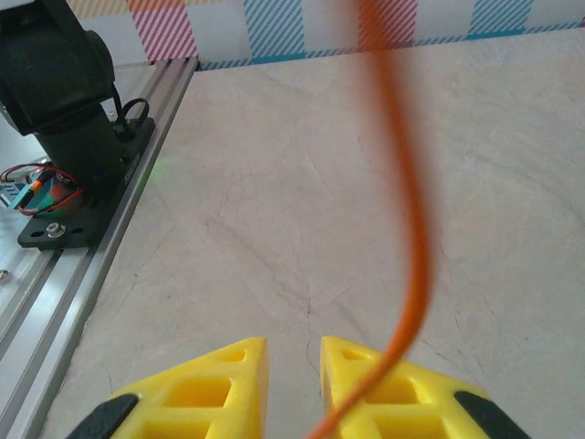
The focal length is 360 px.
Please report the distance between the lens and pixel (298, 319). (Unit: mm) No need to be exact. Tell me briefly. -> That's 225 mm.
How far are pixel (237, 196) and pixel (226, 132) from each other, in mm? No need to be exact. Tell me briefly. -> About 115 mm.
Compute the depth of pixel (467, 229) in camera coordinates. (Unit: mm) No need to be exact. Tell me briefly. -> 264 mm, roughly.
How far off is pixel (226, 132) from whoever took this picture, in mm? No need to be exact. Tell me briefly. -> 401 mm from the camera.
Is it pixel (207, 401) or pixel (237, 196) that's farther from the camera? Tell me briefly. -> Pixel (237, 196) is farther.
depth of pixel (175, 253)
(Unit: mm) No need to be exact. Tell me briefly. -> I'd estimate 277 mm.
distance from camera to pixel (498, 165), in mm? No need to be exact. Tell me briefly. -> It's roughly 311 mm from the lens.
